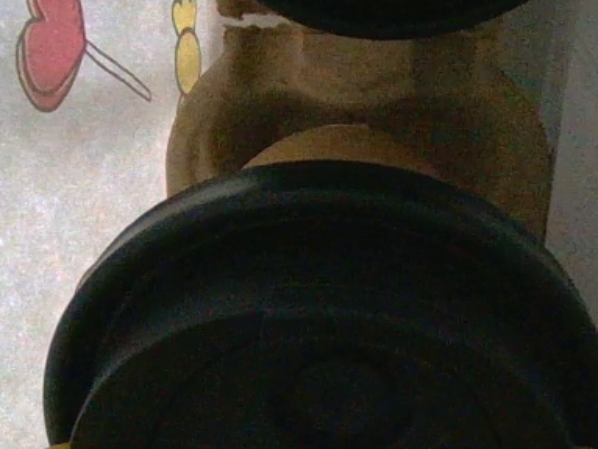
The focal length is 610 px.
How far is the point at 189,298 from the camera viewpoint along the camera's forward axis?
0.243 ft

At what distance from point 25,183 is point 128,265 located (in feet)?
0.157

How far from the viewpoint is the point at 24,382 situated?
0.377 ft

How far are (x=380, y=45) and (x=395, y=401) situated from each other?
0.111m

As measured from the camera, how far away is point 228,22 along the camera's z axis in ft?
0.550

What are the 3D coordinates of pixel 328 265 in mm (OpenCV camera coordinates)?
(4, 5, 74)

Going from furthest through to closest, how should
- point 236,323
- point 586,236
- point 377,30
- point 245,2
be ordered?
point 245,2 → point 586,236 → point 377,30 → point 236,323

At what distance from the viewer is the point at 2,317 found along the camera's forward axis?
108 millimetres

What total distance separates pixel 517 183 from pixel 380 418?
0.110m

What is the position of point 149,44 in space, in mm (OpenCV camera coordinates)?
(-39, -47, 165)

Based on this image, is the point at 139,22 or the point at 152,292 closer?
the point at 152,292

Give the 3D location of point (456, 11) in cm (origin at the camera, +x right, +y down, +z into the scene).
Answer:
(2.6, -3.4, 10.0)

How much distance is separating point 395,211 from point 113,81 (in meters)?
0.096

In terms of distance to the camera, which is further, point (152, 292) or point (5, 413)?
point (5, 413)

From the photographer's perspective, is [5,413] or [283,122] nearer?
[5,413]

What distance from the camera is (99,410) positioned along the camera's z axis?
75 millimetres

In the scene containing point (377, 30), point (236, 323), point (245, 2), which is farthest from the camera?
point (245, 2)

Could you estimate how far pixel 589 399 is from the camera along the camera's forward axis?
8.5 centimetres

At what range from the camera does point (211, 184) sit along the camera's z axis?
0.269 feet

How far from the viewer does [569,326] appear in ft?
0.264

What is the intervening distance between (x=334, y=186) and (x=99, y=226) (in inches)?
3.34

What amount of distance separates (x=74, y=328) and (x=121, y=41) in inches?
3.47

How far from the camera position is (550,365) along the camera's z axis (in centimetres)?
8.1
